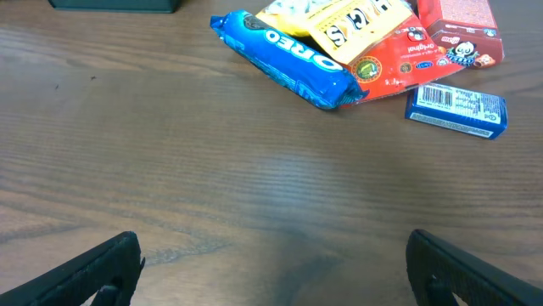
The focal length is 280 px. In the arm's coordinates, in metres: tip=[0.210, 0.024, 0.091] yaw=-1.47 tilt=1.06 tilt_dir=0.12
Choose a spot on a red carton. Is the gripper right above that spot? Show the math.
Red carton: pixel (461, 26)
Going straight down, the gripper lands at: (273, 300)
Offset right in the picture: about 0.196 m
Offset up in the picture: about 0.245 m
Picture right, in the arm's axes = (cos(yaw), sin(yaw)) = (cos(-1.47), sin(-1.47)) = (0.101, -0.995)
Picture up, in the arm's axes = (-sin(yaw), cos(yaw)) = (0.995, 0.101)
Move = offset right * picture right + offset up * picture up = 0.196 * (0.101, -0.995) + 0.245 * (0.995, 0.101) = (0.264, -0.170) m
New position = tip + move = (0.210, 0.024) + (0.264, -0.170) = (0.474, -0.146) m
Distance to move = sqrt(0.264^2 + (-0.170)^2) = 0.314 m
Lined up (within 0.02 m)? 0.314 >= 0.02, so no
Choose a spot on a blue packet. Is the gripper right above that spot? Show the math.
Blue packet: pixel (304, 71)
Going straight down, the gripper lands at: (273, 300)
Offset right in the picture: about 0.029 m
Offset up in the picture: about 0.182 m
Picture right, in the arm's axes = (cos(yaw), sin(yaw)) = (cos(-1.47), sin(-1.47)) = (0.101, -0.995)
Picture up, in the arm's axes = (-sin(yaw), cos(yaw)) = (0.995, 0.101)
Move = offset right * picture right + offset up * picture up = 0.029 * (0.101, -0.995) + 0.182 * (0.995, 0.101) = (0.184, -0.010) m
New position = tip + move = (0.210, 0.024) + (0.184, -0.010) = (0.394, 0.014) m
Distance to move = sqrt(0.184^2 + (-0.010)^2) = 0.184 m
Lined up (within 0.02 m)? 0.184 >= 0.02, so no
